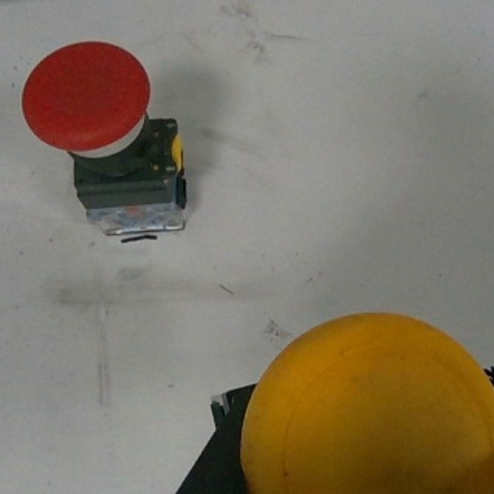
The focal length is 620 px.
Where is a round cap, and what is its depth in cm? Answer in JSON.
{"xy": [85, 96], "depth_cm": 18.3}
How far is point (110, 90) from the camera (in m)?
0.18
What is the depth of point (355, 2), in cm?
28.9
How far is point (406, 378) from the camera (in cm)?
8.3
